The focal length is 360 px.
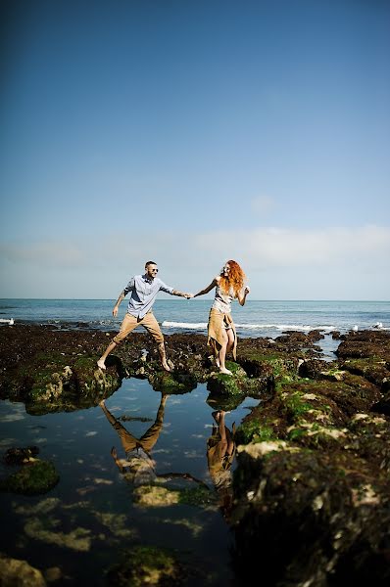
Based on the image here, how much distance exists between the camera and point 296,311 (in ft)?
229

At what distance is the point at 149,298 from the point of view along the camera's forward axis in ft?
33.4

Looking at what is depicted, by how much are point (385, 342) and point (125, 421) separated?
15902 millimetres

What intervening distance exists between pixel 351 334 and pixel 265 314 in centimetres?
3522

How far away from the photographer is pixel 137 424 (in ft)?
22.5

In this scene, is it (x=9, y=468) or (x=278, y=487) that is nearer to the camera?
(x=278, y=487)

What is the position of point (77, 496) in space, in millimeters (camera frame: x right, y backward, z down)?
(-1365, -4215, 2371)

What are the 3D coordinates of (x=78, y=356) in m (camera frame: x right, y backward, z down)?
(-3.49, -10.85, 1.90)

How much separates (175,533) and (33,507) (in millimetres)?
1601

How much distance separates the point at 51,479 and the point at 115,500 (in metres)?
0.95

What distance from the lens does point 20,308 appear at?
6975cm

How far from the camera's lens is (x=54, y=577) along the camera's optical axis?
3010 mm

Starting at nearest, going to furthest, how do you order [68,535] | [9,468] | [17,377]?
[68,535] < [9,468] < [17,377]

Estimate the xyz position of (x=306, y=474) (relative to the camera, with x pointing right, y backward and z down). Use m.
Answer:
(0.97, -3.16, 1.59)

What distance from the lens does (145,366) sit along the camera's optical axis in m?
11.9

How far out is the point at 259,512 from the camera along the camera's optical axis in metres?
3.19

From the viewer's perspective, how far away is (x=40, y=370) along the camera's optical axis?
9203mm

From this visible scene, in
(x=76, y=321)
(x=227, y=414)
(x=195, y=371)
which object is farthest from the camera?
(x=76, y=321)

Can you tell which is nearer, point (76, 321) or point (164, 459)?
point (164, 459)

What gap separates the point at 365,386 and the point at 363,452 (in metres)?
3.50

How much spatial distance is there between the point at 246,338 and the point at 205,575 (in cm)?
1800

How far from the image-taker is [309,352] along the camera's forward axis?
52.6 feet

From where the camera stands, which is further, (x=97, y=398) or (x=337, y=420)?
(x=97, y=398)
